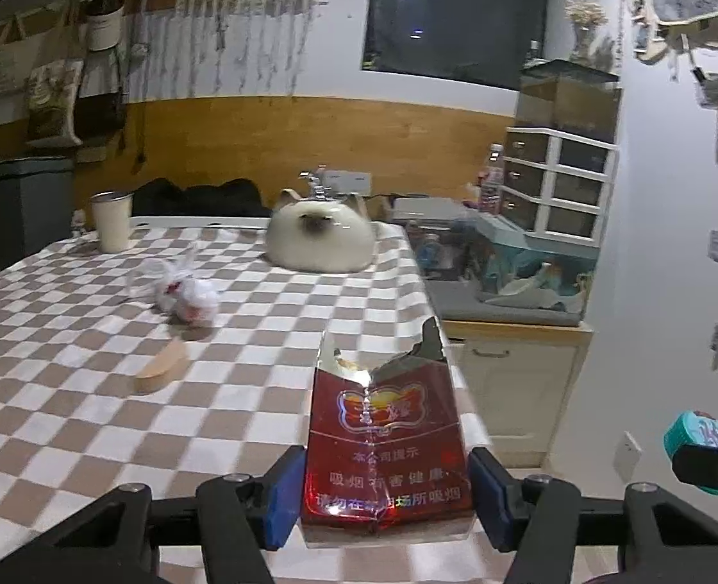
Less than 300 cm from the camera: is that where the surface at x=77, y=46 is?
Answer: Yes.
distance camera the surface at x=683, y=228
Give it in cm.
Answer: 84.5 cm.
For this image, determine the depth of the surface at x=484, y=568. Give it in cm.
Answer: 22.2 cm.
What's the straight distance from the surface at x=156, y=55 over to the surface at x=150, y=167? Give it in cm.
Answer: 44.1 cm.
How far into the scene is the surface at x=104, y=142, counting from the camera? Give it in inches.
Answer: 63.6 in.
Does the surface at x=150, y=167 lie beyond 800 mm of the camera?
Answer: Yes.
